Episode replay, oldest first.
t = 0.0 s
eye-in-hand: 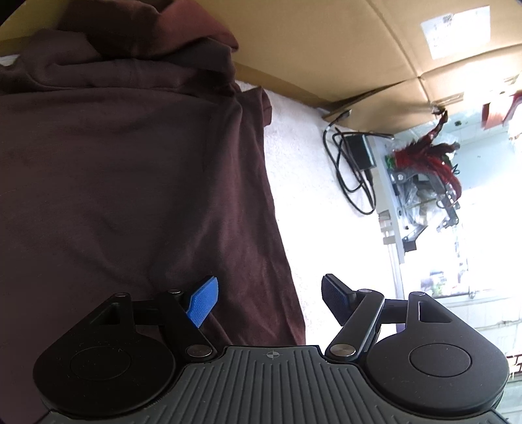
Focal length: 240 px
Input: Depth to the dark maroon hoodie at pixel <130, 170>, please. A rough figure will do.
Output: 15 centimeters
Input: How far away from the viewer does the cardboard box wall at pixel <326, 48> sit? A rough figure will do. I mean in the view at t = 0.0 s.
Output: 20 centimeters
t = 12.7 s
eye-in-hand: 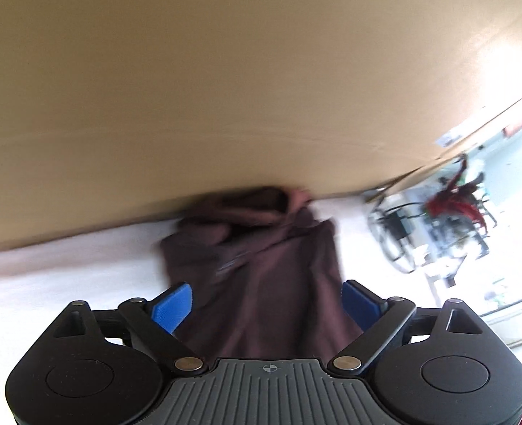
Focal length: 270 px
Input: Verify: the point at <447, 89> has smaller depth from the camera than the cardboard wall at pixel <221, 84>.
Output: no
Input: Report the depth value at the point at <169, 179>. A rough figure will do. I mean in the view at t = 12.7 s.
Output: 18 centimeters
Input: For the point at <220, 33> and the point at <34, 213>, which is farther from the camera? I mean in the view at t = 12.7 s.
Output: the point at <34, 213>
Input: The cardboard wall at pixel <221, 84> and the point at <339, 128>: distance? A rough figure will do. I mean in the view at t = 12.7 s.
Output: 11 centimeters
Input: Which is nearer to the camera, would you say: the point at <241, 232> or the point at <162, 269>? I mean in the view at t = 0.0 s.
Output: the point at <162, 269>
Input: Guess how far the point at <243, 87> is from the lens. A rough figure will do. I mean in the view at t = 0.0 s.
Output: 25 centimeters
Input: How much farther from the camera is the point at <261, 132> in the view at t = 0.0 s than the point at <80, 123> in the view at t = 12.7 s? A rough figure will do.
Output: 11 centimeters
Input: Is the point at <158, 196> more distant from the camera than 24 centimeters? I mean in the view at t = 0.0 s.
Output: no
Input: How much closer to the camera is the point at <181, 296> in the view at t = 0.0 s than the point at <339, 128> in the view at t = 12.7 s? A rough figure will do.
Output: 9 centimeters
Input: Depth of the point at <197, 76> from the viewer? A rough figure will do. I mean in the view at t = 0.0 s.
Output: 17 centimeters
